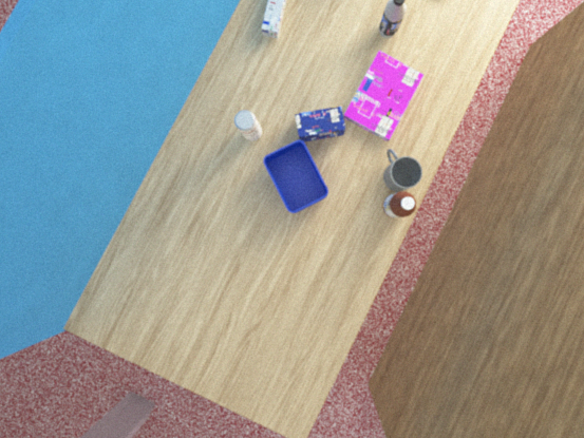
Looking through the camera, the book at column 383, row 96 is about 43 inches away.
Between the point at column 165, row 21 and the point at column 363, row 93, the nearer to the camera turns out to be the point at column 165, row 21.
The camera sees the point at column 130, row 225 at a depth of 46 inches.
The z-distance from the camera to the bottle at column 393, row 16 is 40 inches.
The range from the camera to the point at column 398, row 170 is 44 inches.
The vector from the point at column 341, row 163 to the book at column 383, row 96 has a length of 9 inches.
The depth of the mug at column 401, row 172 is 44 inches.
